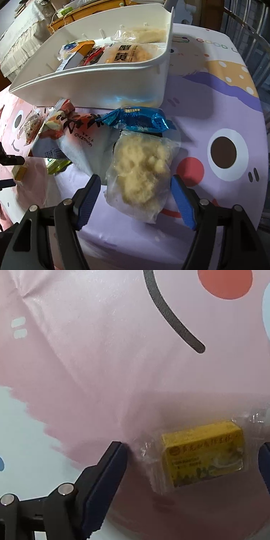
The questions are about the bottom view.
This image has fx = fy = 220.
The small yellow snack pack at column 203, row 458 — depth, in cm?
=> Roughly 10.0 centimetres from the viewpoint.
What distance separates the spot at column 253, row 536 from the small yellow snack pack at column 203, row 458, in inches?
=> approx 3.7 inches
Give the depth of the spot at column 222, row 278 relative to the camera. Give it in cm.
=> The camera is 9.8 centimetres from the spot at column 222, row 278.
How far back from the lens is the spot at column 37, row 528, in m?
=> It's about 0.073 metres away.
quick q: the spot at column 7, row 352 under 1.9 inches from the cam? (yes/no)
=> No
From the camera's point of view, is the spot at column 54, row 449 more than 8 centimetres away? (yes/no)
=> Yes
